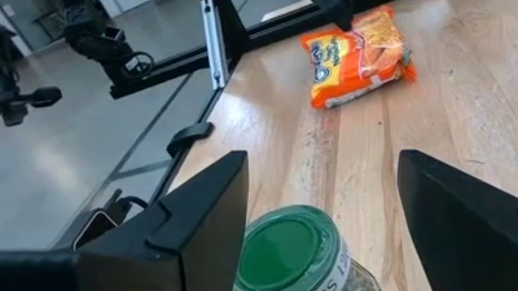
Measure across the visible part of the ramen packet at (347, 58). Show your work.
Physical size ≈ 9.4 cm
Edge pixels: (315, 69), (402, 41)
Size in pixels = sqrt((402 - 315)^2 + (69 - 41)^2) = 91 px
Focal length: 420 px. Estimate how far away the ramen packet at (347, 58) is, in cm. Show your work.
Distance from the camera = focal length * physical size / size in pixels = 420 * 9.4 / 91 = 43.4 cm
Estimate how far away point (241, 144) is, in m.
0.449
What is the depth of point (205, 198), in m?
0.076
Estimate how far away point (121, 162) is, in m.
2.540
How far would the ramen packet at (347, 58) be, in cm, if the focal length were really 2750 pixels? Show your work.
Distance from the camera = focal length * physical size / size in pixels = 2750 * 9.4 / 91 = 284.1 cm
